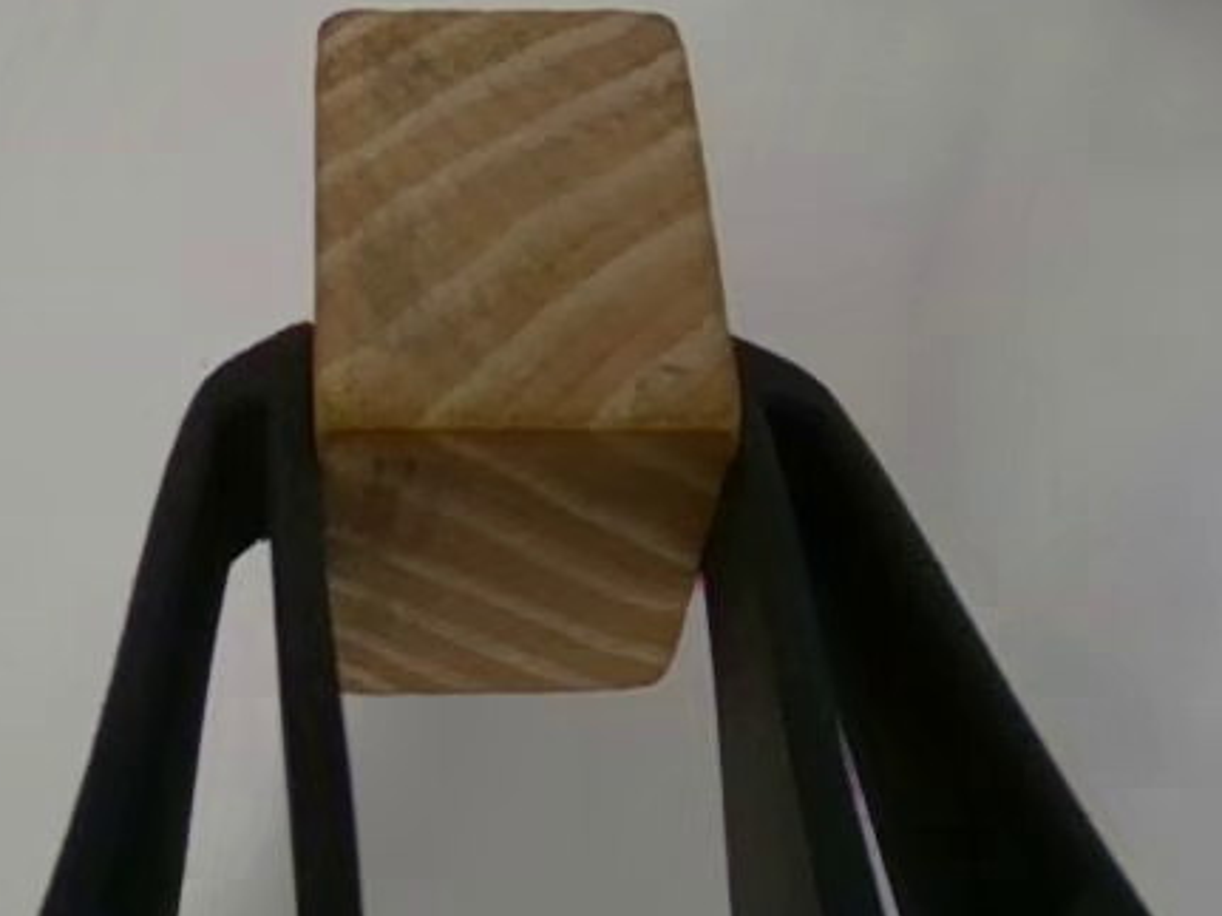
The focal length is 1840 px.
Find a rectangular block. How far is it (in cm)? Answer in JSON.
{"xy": [520, 302], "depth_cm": 11.3}
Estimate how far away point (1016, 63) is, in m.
0.264
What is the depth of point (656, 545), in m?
0.119
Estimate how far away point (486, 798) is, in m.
0.271
